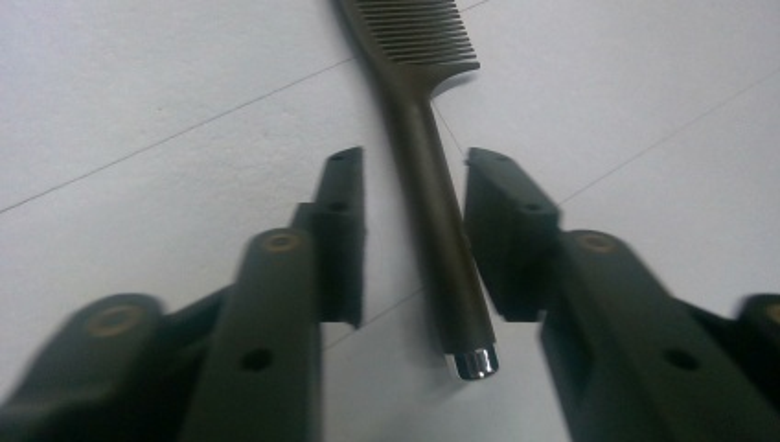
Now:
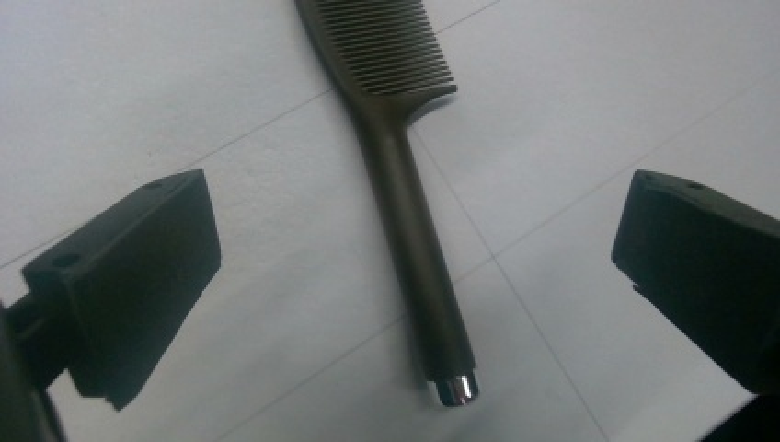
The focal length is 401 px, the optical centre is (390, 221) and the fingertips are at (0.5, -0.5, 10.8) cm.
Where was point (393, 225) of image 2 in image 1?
[415, 195]
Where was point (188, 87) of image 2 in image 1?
[204, 43]
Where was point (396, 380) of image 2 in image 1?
[411, 356]
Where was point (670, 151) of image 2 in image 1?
[675, 144]
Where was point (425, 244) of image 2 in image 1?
[448, 214]
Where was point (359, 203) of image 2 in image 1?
[378, 174]
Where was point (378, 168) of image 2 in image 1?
[401, 137]
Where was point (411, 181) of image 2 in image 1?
[434, 152]
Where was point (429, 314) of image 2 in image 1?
[448, 285]
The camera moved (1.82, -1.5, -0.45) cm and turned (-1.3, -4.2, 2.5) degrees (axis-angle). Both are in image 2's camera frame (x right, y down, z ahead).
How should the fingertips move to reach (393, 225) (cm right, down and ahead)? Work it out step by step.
Same point in image 1: (415, 195)
Lens distortion: small
Corrected for the turn = (415, 195) rotated by (1.3, 4.2, -2.5) degrees = (443, 184)
Disparity in x = 443 − 393 = 50 px
Pixels from centre = 443 − 390 = 53 px
Depth = (focal length × move right − pixels from centre × move ahead) ÷ disparity = (401 × 1.82 − 53 × (-0.45)) ÷ 50 = (729.82 − (-23.85)) ÷ 50 = 753.67 ÷ 50 = 15.1 cm
Right of the camera = (x − centre x) × depth ÷ focal length = (393 − 390) × 15.1 ÷ 401 = 0.1 cm
Down from the camera = (y − centre y) × depth ÷ focal length = (225 − 221) × 15.1 ÷ 401 = 0.2 cm
From the fingertips = (right, down, depth) − fingertips = (0.1, 0.2, 15.1) − (0.5, -0.5, 10.8) = (-0.4, 0.7, 4.3) cm
Would closing now pinch that exact spot? no
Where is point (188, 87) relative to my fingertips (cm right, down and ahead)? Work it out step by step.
Same point in image 1: (204, 43)
Lens distortion: small
Corrected for the turn = (204, 43) rotated by (1.3, 4.2, -2.5) degrees = (229, 45)
Disparity in y = 45 − 87 = -42 px
Pixels from centre = 45 − 221 = -176 px
Depth = (focal length × move down − pixels from centre × move ahead) ÷ disparity = (401 × (-1.5) − (-176) × (-0.45)) ÷ (-42) = (-601.5 − 79.2) ÷ (-42) = -680.7 ÷ (-42) = 16.2 cm
Right of the camera = (x − centre x) × depth ÷ focal length = (188 − 390) × 16.2 ÷ 401 = -8.2 cm
Down from the camera = (y − centre y) × depth ÷ focal length = (87 − 221) × 16.2 ÷ 401 = -5.4 cm
From the fingertips = (right, down, depth) − fingertips = (-8.2, -5.4, 16.2) − (0.5, -0.5, 10.8) = (-8.7, -4.9, 5.4) cm
Would closing now pinch that exact spot? no
